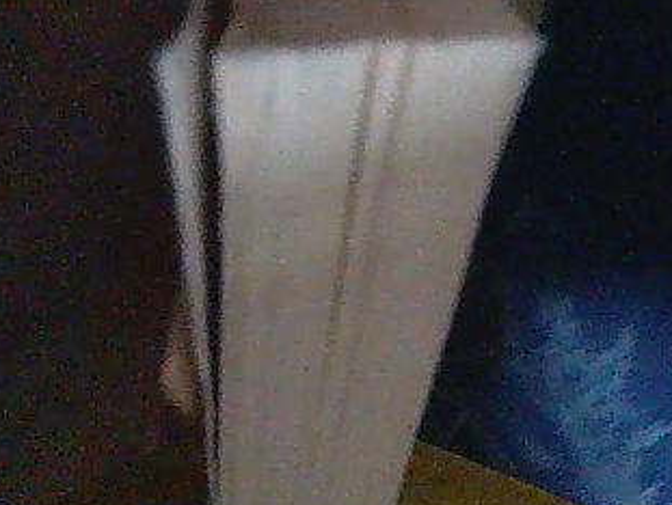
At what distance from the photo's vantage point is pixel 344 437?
0.180ft

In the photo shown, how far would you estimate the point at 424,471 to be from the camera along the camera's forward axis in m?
0.08

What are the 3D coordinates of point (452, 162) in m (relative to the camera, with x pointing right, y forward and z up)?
(0.006, 0.045, 0.005)

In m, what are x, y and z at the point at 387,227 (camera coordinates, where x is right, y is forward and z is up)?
(0.003, 0.046, 0.001)

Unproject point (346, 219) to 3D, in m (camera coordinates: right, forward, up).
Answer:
(0.001, 0.045, 0.002)

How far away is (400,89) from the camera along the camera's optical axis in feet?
0.14

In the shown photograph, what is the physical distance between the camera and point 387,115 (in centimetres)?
4.3

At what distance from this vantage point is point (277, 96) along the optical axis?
4.1 centimetres

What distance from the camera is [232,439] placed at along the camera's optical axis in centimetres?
5.3

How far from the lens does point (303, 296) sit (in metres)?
0.05

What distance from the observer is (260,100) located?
41mm

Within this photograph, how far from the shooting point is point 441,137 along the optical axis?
4.4cm
